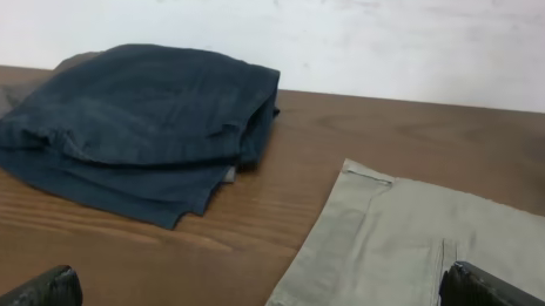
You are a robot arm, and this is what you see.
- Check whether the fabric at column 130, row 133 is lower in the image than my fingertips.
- no
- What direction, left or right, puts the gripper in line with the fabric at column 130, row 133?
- left
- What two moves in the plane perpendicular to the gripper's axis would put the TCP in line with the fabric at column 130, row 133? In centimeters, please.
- 13.4 centimeters left / 8.4 centimeters down
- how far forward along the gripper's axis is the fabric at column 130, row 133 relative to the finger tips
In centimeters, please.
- around 28.6 centimeters
